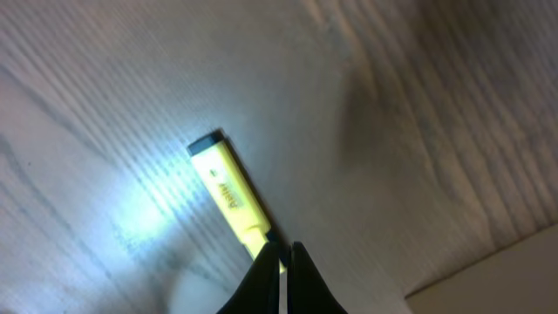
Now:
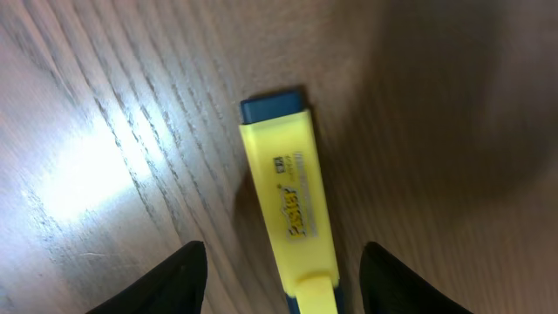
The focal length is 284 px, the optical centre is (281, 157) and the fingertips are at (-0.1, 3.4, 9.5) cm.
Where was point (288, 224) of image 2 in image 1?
[227, 202]
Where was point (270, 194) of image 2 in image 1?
[213, 189]
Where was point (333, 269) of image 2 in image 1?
[261, 222]
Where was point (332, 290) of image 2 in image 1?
[264, 234]
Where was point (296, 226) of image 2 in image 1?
[232, 203]
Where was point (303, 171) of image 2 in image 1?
[225, 172]
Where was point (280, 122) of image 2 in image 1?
[206, 152]
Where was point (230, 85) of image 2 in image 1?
[183, 139]
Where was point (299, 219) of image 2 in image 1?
[232, 198]
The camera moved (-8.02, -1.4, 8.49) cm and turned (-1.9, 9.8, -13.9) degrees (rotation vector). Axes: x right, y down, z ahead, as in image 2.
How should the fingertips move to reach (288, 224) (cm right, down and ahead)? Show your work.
In image 1: (227, 202)
Lens distortion: small
With the camera's turn undone = (227, 202) rotated by (1.9, -9.8, 13.9) degrees = (166, 174)
Shift in x = 166 − 288 = -122 px
Pixels from centre = 166 − 281 = -115 px
Depth = (focal length × move right − pixels from centre × move ahead) ÷ shift = (284 × (-8.02) − (-115) × 8.49) ÷ (-122) = (-2277.68 − (-976.35)) ÷ (-122) = -1301.33 ÷ (-122) = 10.7 cm
Right of the camera = (x − centre x) × depth ÷ focal length = (288 − 281) × 10.7 ÷ 284 = 0.3 cm
Down from the camera = (y − centre y) × depth ÷ focal length = (224 − 157) × 10.7 ÷ 284 = 2.5 cm
Offset = (right, down, depth) − fingertips = (0.3, 2.5, 10.7) − (-0.1, 3.4, 9.5) = (0.4, -0.9, 1.2) cm
Would the fingertips close on that exact spot? maybe
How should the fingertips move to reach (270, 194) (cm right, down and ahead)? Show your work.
In image 1: (213, 189)
Lens distortion: small
With the camera's turn undone = (213, 189) rotated by (1.9, -9.8, 13.9) degrees = (155, 157)
Shift in x = 155 − 270 = -115 px
Pixels from centre = 155 − 281 = -126 px
Depth = (focal length × move right − pixels from centre × move ahead) ÷ shift = (284 × (-8.02) − (-126) × 8.49) ÷ (-115) = (-2277.68 − (-1069.74)) ÷ (-115) = -1207.94 ÷ (-115) = 10.5 cm
Right of the camera = (x − centre x) × depth ÷ focal length = (270 − 281) × 10.5 ÷ 284 = -0.4 cm
Down from the camera = (y − centre y) × depth ÷ focal length = (194 − 157) × 10.5 ÷ 284 = 1.4 cm
Offset = (right, down, depth) − fingertips = (-0.4, 1.4, 10.5) − (-0.1, 3.4, 9.5) = (-0.3, -2.0, 1.0) cm
Would the fingertips close on that exact spot? no
